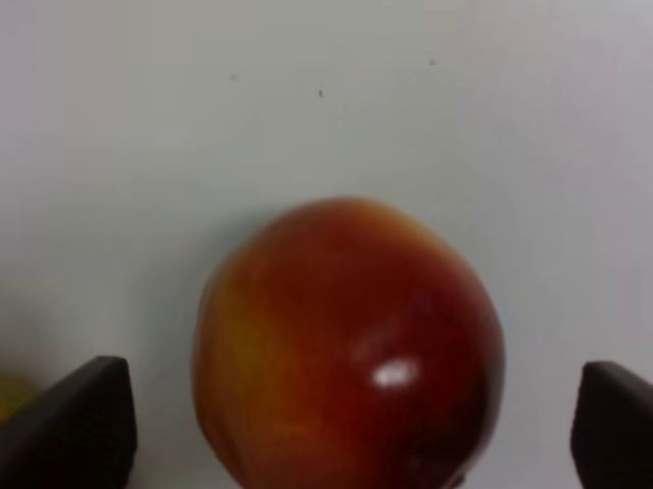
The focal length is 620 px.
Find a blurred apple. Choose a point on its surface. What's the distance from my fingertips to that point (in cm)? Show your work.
Where the fingertips would meet: at (348, 398), depth ≈ 12.4 cm
Blurred apple: at (347, 347), depth ≈ 10.8 cm
Forward = object depth − fingertip depth = 10.8 − 12.4 = -1.6 cm
Right of the fingertips ≈ -0.1 cm
Down from the fingertips ≈ -1.3 cm
Distance = √(forward² + right² + down²) = √((-1.6)² + (-0.1)² + (-1.3)²) = 2.1 cm
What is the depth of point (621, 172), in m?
0.172
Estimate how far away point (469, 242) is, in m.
0.176
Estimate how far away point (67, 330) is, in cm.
17.8
